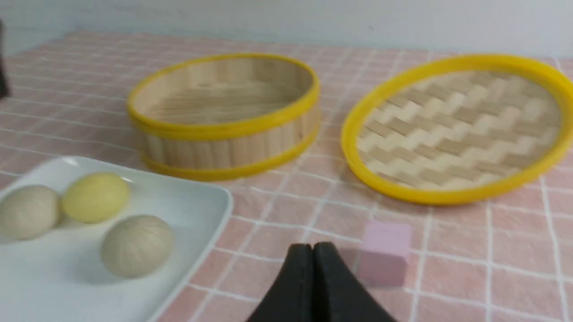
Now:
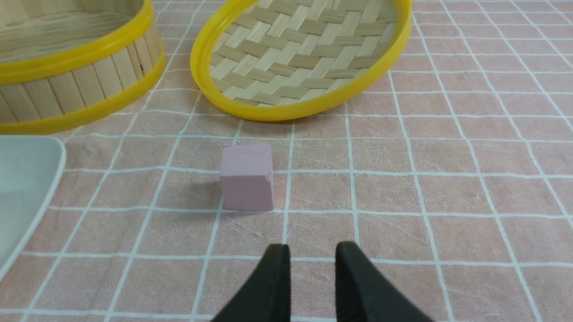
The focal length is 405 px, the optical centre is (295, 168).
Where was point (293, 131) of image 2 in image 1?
[431, 212]
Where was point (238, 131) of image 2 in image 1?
[376, 204]
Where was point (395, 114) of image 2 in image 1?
[542, 211]
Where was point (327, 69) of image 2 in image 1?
[474, 156]
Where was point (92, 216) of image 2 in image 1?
[241, 260]
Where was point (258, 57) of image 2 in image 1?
[405, 135]
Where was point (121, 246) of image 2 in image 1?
hidden
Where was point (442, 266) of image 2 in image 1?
out of view
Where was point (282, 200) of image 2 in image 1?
[413, 280]
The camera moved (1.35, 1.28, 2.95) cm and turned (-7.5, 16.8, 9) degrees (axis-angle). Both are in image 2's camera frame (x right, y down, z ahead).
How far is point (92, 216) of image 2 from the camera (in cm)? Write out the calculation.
In image 1: (241, 260)
Lens distortion: small
Without the rotation = (241, 260) rotated by (7.5, -16.8, -9) degrees = (127, 228)
Shift in x = 127 - 92 = 35 px
Pixels from centre = 127 - 295 = -168 px
Depth = (focal length × move right - pixels from centre × move ahead) / shift = (405 × 1.35 - (-168) × 2.95) / 35 = (546.75 - (-495.6)) / 35 = 1042.35 / 35 = 29.8 cm
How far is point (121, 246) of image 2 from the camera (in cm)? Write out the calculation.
In image 1: hidden, so can't triangulate
Depth by eye ≈ 27.2 cm
